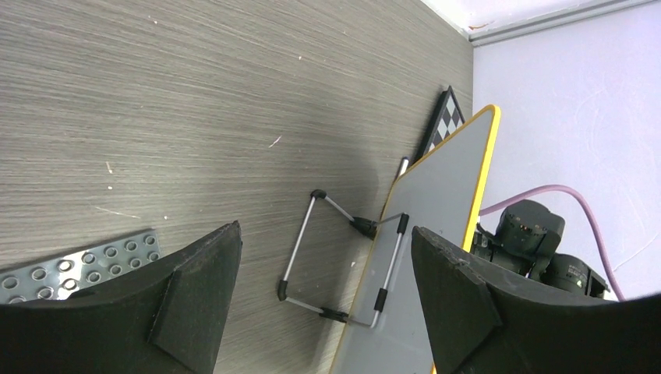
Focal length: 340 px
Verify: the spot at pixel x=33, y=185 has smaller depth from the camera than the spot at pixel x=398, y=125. Yes
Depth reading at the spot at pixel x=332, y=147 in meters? 0.503 meters
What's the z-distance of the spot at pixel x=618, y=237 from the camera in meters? 0.747 meters
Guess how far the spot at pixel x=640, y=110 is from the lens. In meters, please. 0.719 meters
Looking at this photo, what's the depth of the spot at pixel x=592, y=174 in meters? 0.776 meters
